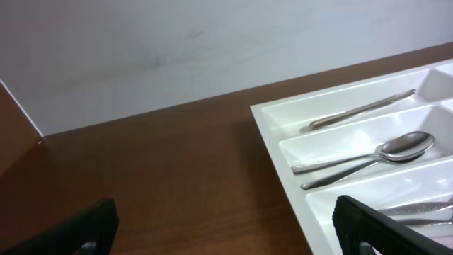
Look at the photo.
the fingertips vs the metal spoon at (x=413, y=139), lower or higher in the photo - lower
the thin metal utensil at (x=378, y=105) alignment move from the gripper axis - right by 0.28 m, down by 0.08 m
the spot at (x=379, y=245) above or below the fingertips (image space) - below
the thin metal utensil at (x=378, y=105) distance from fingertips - 0.45 m
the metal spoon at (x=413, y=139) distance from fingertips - 0.35 m
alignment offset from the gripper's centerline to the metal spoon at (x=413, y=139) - right by 0.26 m, down by 0.08 m
